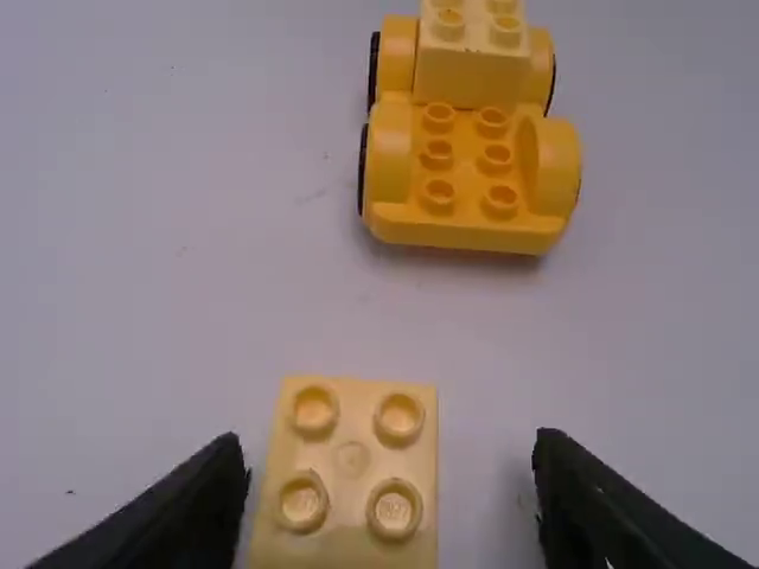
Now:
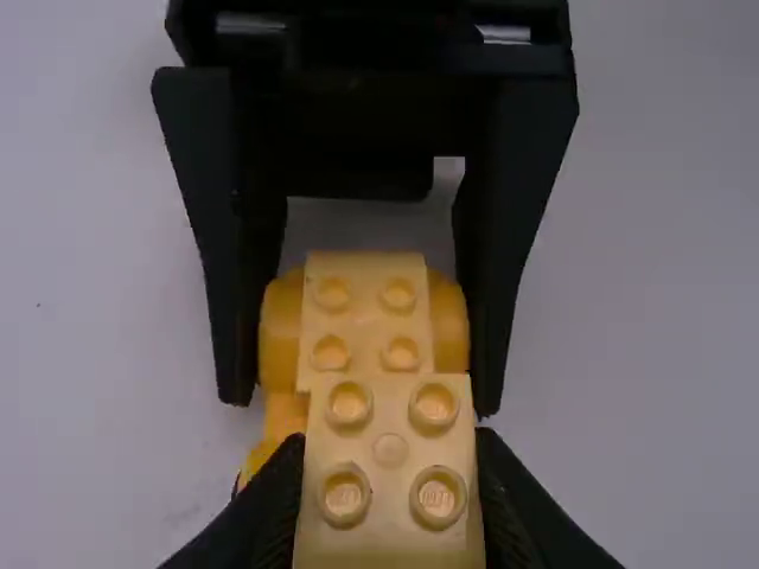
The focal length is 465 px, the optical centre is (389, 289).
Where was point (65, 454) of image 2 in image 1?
[214, 154]
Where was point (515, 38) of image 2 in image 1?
out of view
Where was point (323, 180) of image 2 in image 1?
out of view
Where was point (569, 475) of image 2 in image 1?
[637, 197]
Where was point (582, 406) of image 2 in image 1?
[646, 157]
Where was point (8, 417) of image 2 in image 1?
[165, 130]
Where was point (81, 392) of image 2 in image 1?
[221, 119]
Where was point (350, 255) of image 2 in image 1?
out of view
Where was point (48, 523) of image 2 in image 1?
[207, 191]
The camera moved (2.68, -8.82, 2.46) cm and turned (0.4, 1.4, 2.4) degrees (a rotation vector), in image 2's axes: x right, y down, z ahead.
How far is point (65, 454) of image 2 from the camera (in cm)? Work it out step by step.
Match in image 1: (214, 154)
Lens distortion: small
Without the rotation = (214, 154) rotated by (-0.4, -1.4, -2.4) degrees = (196, 164)
Parallax in y = 164 − 454 = -290 px
Pixels from centre = 164 − 289 = -125 px
Depth = (focal length × move down − pixels from centre × move ahead) ÷ parallax = (465 × (-8.82) − (-125) × 2.46) ÷ (-290) = (-4101.3 − (-307.5)) ÷ (-290) = -3793.8 ÷ (-290) = 13.1 cm
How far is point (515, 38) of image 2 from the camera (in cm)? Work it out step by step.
Match in image 1: out of view, so can't triangulate
Depth by eye ≈ 11.6 cm
